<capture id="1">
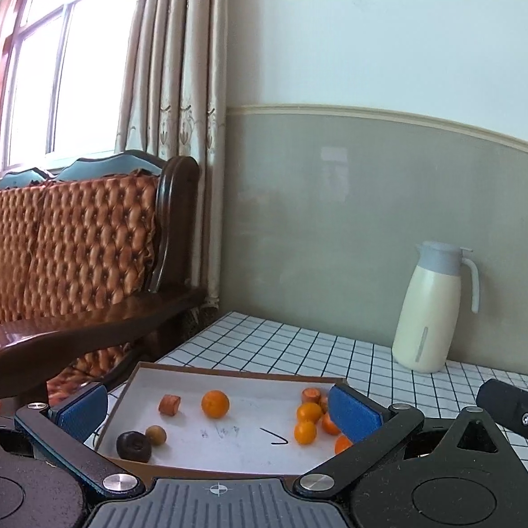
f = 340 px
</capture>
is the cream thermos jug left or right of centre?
right
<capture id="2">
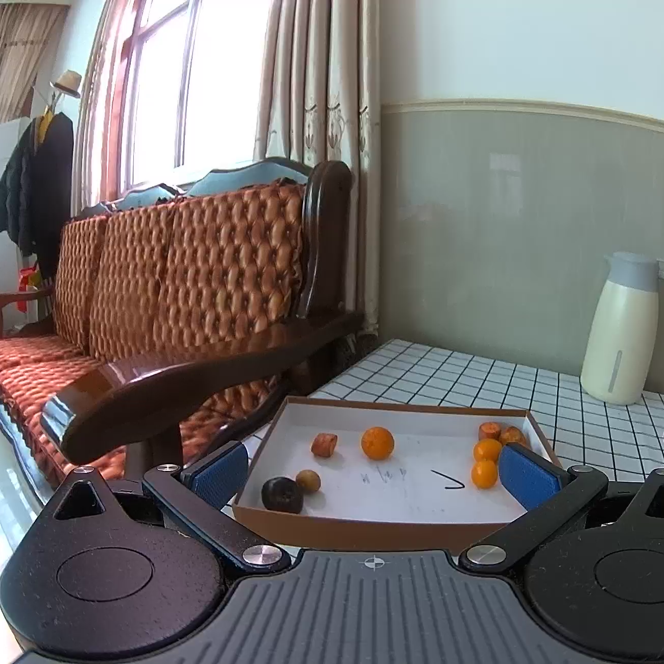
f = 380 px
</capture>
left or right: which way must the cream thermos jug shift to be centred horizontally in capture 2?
left
